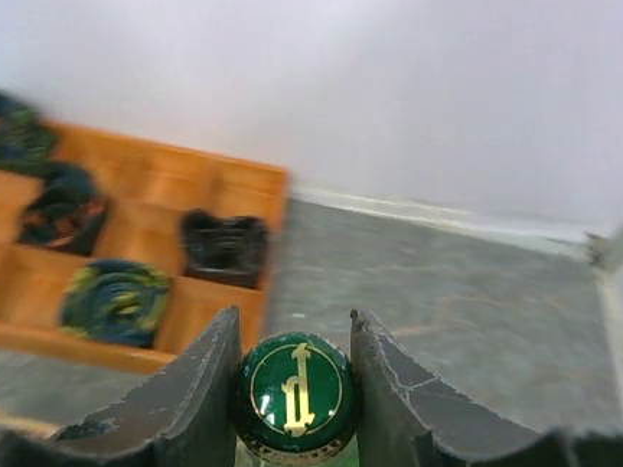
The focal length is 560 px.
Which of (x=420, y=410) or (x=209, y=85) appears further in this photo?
(x=209, y=85)

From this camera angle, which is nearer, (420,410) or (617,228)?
(420,410)

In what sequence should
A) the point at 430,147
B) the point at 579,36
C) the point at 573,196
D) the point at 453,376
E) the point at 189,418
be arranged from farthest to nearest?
the point at 573,196 → the point at 430,147 → the point at 453,376 → the point at 579,36 → the point at 189,418

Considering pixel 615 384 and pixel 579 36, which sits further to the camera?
pixel 615 384

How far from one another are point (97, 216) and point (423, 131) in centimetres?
35.6

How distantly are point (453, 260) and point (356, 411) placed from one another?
634 mm

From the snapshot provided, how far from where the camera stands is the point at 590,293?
70.3cm

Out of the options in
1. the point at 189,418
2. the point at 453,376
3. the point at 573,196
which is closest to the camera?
the point at 189,418

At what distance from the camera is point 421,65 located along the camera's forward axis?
56.3cm

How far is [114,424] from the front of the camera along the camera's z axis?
0.07 metres

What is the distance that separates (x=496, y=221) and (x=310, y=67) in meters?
0.32

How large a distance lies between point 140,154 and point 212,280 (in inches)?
8.15

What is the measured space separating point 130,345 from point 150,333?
0.02 meters

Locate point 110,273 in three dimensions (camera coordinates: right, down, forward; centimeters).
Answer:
(-19.5, 3.9, 54.0)

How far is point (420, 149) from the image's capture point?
64.6 cm

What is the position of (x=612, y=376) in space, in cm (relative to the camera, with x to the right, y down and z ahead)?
(34.3, 16.4, 63.5)

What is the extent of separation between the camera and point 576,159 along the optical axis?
0.64 metres

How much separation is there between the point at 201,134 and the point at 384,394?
23.74 inches

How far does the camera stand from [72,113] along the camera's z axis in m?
0.66

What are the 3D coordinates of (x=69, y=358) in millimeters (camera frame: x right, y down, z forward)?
(-231, 119, 527)

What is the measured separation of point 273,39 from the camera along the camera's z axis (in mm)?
556

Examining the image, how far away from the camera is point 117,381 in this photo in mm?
532

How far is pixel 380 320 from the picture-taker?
0.62m
